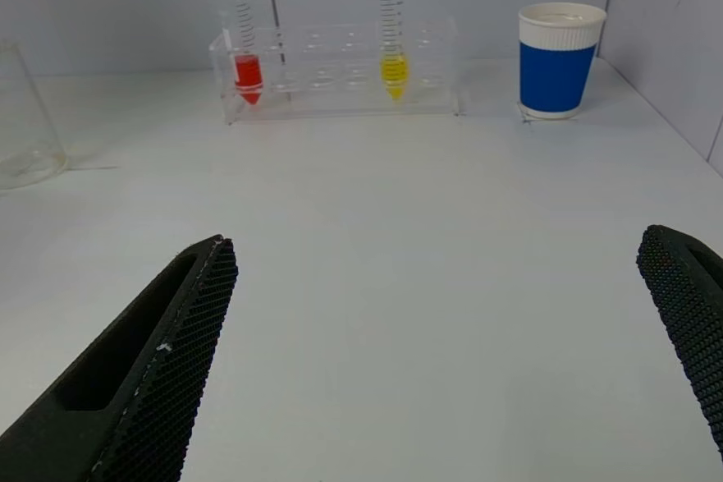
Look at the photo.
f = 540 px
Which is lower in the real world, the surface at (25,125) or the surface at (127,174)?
the surface at (127,174)
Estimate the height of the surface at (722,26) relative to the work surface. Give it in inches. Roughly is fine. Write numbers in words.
four inches
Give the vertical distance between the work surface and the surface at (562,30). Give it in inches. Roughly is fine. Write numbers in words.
three inches
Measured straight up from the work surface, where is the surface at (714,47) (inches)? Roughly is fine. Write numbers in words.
three inches
